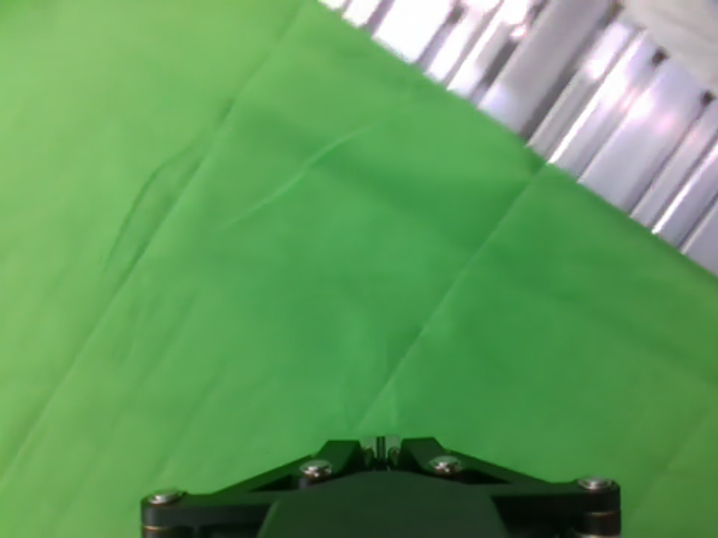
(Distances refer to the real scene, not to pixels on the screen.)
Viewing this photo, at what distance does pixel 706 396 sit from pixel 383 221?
0.774ft

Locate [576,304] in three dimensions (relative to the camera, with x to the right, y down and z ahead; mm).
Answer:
(138, 22, 424)

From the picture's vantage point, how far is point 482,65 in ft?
1.377

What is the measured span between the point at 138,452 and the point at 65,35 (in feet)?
0.901

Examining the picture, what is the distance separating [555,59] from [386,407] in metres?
0.248

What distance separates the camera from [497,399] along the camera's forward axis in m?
0.439

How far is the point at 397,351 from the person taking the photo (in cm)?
44.2

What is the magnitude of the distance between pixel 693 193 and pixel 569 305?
0.342ft

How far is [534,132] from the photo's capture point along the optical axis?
0.421m

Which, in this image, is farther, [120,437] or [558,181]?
[120,437]

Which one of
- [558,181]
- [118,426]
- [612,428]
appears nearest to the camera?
[558,181]

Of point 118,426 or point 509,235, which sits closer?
point 509,235

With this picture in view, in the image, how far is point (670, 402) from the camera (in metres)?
0.429

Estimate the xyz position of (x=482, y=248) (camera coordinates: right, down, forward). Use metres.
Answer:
(0.079, -0.013, 0.427)

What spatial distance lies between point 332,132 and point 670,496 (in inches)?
12.72

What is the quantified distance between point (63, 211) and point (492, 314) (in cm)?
28.7

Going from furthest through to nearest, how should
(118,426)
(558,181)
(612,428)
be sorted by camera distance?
(118,426), (612,428), (558,181)

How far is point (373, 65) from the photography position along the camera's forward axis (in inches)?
16.57

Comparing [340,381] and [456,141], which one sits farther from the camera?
[340,381]

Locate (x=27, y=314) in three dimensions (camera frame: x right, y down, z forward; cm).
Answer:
(-21.9, 3.0, 46.2)

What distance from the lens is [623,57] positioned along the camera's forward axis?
41.1cm

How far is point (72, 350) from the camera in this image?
46.2 centimetres

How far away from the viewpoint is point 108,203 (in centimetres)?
44.8
